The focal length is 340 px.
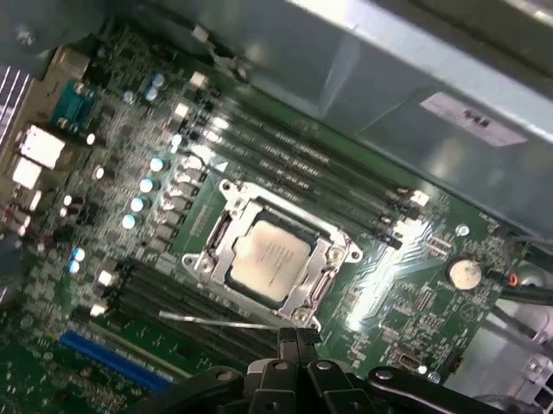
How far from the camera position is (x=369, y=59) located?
10.3 centimetres

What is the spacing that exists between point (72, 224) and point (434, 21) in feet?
0.79

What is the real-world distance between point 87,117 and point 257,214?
128 millimetres

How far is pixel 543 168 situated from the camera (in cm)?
11.3

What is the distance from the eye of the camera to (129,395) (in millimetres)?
214

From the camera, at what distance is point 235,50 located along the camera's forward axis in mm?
177

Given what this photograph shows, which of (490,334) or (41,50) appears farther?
(490,334)

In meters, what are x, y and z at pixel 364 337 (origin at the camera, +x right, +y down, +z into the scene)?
(0.060, 0.085, 0.229)

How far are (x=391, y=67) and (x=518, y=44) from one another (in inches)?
1.49

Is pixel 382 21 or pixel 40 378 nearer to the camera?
pixel 382 21

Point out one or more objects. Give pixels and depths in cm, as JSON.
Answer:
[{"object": "green motherboard", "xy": [390, 293], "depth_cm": 22.6}, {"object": "cpu", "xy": [270, 256], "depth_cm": 21.8}, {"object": "coin battery", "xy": [463, 272], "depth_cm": 21.6}]

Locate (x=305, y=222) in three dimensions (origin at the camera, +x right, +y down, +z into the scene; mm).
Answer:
(19, 6, 220)

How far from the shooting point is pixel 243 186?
0.726ft

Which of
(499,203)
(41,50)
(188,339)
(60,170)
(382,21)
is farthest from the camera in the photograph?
(188,339)

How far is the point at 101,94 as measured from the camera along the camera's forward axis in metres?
0.22

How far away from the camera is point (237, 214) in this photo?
222 mm

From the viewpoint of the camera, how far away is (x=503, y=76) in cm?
6.8

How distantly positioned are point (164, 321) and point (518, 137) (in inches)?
8.61
